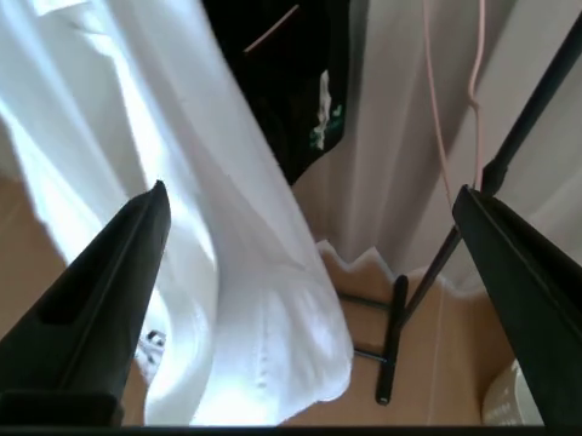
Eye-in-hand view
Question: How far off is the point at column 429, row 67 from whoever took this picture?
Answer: Depth: 67.6 centimeters.

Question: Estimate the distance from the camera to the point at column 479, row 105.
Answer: Looks like 65.3 centimeters.

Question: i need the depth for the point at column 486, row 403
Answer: Somewhere near 106.9 centimeters.

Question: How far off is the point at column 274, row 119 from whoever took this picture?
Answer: Roughly 46.2 centimeters.

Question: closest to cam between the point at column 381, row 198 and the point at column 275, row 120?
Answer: That's the point at column 275, row 120.

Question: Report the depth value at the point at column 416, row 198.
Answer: About 94.6 centimeters from the camera.

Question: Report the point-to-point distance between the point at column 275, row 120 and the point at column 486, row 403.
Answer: Just about 102.0 centimeters.

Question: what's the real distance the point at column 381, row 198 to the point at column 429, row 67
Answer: My estimate is 42.7 centimeters.

